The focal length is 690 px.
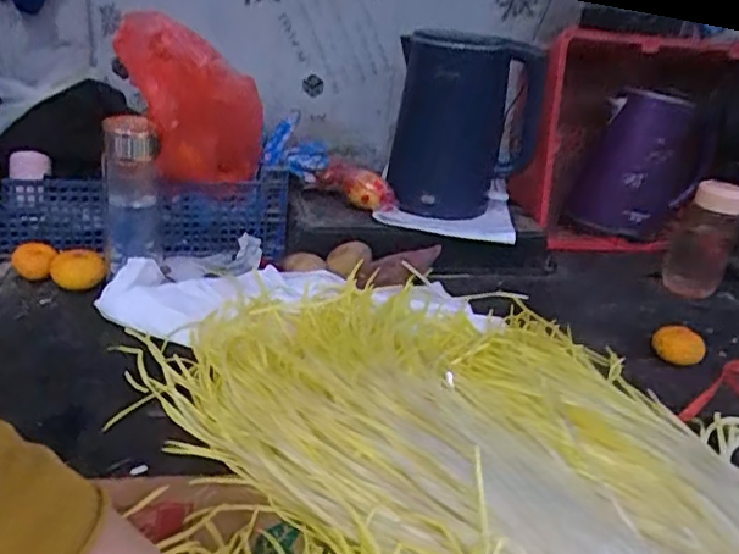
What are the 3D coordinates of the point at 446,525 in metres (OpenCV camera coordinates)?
(0.051, 0.163, 0.452)

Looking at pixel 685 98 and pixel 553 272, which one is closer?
pixel 685 98

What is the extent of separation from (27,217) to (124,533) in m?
0.639

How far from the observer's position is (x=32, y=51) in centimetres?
105.9

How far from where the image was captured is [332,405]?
558 millimetres

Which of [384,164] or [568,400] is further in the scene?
[384,164]

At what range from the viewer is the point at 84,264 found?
0.810m

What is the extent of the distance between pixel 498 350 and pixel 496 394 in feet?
0.321

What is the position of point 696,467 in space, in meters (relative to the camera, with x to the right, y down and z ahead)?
(0.239, 0.140, 0.508)

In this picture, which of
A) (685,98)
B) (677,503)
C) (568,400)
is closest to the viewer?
(677,503)

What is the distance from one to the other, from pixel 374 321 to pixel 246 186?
269mm

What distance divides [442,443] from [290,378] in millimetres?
171

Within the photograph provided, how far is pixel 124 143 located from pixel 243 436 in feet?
1.226

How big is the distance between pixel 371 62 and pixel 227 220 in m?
0.444

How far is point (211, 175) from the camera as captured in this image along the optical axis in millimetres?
873

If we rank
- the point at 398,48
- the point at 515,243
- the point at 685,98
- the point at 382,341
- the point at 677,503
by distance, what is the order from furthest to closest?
the point at 398,48 > the point at 515,243 > the point at 685,98 > the point at 382,341 > the point at 677,503

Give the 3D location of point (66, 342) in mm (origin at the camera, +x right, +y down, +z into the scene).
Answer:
(-320, 69, 727)

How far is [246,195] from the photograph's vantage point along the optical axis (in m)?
0.878

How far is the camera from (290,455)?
0.526 meters

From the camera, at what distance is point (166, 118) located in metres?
0.773

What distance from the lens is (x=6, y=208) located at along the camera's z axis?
2.693ft

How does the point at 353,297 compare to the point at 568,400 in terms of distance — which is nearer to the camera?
the point at 568,400

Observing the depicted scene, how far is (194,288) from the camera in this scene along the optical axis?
0.774m
